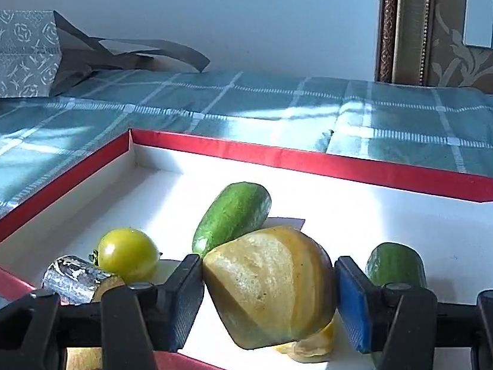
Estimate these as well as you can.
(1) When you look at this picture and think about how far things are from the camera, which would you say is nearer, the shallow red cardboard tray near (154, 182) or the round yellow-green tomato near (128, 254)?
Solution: round yellow-green tomato
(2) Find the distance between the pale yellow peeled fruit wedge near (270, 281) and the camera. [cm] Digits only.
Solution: 12.3
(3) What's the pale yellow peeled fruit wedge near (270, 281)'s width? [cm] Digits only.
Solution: 3.7
